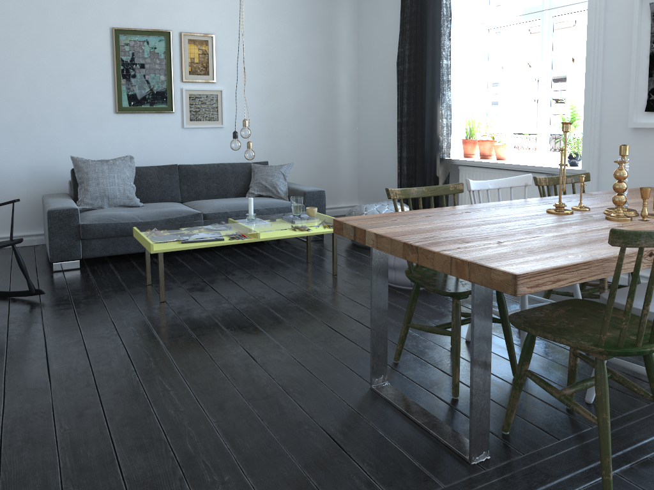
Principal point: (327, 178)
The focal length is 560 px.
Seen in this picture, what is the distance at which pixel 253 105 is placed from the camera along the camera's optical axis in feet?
20.1

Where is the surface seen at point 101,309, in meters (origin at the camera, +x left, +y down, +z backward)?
(1.37, 0.80, -3.42)

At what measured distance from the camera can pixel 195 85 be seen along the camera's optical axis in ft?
19.0

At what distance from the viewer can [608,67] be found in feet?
12.7

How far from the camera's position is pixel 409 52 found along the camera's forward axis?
5560 mm

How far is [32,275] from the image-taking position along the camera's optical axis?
4.17 meters

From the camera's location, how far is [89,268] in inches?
172

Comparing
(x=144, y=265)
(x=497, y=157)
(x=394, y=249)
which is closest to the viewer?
(x=394, y=249)

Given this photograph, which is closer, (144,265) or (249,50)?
(144,265)

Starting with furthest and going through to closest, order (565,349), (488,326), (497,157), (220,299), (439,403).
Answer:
(497,157) > (220,299) > (565,349) > (439,403) > (488,326)

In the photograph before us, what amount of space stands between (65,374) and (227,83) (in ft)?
12.8

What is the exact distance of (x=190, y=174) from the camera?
5.45 metres

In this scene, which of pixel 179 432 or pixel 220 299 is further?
pixel 220 299

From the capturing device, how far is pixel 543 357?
268 centimetres

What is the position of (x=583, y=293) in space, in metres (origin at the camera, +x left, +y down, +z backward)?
(-1.32, 0.60, -2.89)

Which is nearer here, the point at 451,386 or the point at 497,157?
the point at 451,386

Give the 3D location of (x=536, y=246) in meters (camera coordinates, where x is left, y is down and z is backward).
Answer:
(-0.69, 0.23, -1.86)

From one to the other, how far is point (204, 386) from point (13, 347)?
45.1 inches

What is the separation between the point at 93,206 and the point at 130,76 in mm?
1427

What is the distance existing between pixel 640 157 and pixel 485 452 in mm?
2592

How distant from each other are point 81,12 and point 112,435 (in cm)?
431

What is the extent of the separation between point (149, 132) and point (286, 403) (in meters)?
3.96

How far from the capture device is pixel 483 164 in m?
4.91
